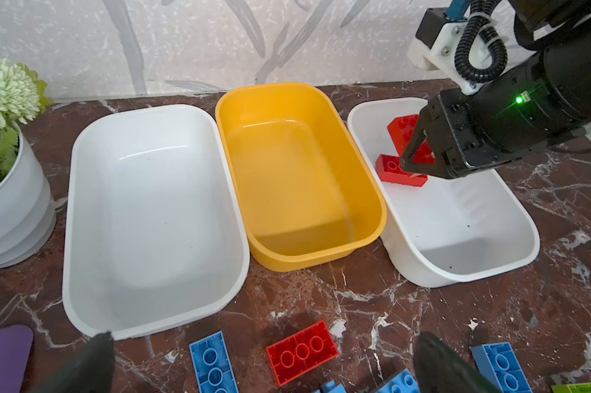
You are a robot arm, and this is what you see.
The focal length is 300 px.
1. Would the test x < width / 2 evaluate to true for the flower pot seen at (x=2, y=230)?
Yes
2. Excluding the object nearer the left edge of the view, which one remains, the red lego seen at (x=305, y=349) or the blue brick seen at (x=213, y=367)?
The red lego
